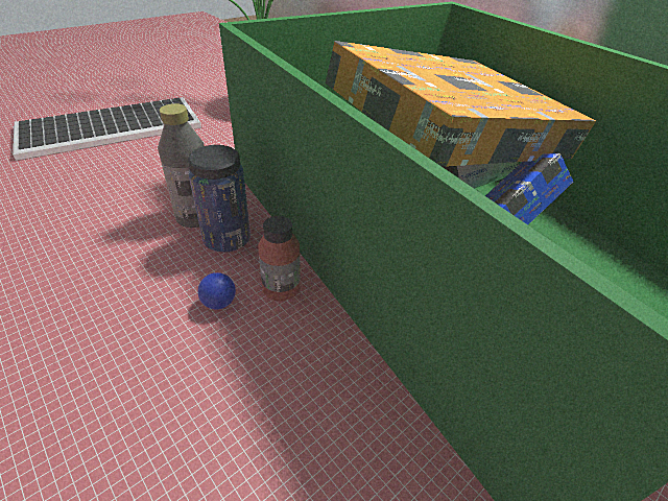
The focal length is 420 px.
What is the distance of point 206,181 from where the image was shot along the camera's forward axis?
0.462 m

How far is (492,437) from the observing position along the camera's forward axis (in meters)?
0.306

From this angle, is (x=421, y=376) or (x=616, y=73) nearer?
(x=421, y=376)

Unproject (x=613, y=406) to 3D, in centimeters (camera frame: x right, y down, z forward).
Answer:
(14.0, 7.8, 21.0)

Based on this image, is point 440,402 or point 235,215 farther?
point 235,215

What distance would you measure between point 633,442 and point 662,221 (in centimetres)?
42.4

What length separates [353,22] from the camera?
2.017 feet

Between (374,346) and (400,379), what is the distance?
1.74 inches

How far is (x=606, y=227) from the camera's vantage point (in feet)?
1.899

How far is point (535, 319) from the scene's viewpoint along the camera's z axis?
0.772ft

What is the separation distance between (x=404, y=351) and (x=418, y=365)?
0.019 metres

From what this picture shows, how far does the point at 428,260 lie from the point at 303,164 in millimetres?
198

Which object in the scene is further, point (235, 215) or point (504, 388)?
point (235, 215)

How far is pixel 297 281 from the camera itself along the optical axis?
1.555 ft

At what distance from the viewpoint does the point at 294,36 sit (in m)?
0.582

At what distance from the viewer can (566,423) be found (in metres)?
0.240

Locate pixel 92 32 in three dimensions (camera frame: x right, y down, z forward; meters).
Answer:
(-0.712, -0.641, 1.235)
